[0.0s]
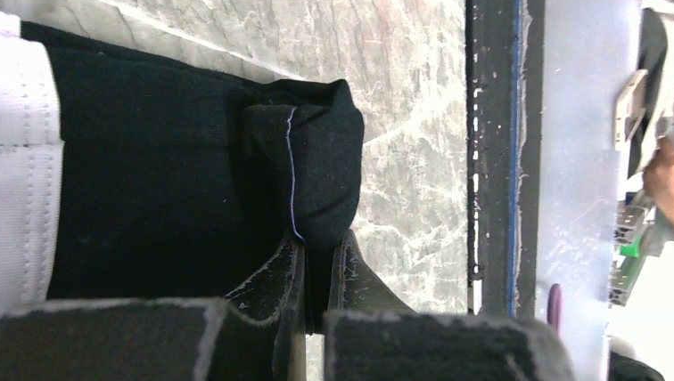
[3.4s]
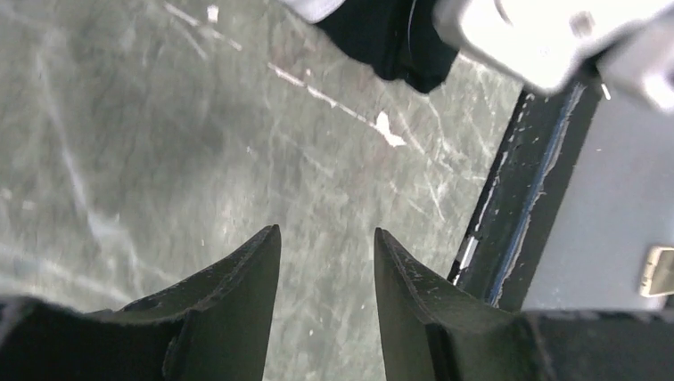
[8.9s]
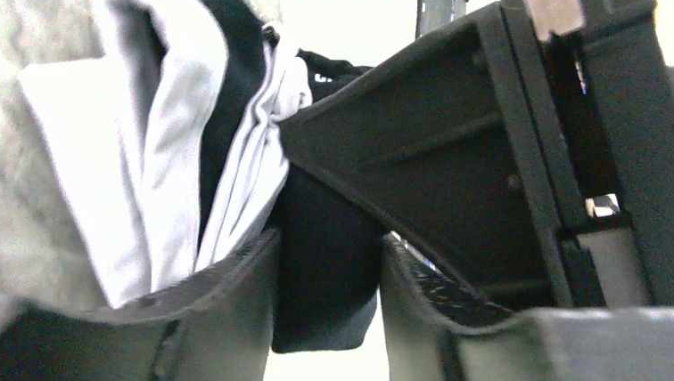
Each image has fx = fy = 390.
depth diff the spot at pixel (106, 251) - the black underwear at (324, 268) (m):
-0.031
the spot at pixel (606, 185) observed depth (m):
0.073
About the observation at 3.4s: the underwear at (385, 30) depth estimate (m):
0.234
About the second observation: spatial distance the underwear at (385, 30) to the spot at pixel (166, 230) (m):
0.172
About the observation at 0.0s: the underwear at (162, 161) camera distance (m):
0.112
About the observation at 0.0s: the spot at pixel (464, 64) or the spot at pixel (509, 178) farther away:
spot at pixel (509, 178)
